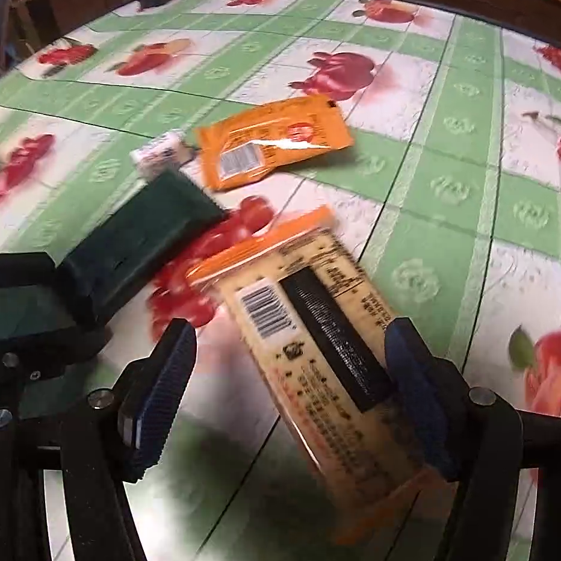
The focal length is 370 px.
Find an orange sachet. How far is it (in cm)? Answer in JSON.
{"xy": [271, 142], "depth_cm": 20.0}
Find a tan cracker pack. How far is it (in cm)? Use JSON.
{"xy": [327, 345], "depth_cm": 12.4}
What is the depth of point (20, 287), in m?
0.156
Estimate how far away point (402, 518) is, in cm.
9.7
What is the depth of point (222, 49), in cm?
33.1
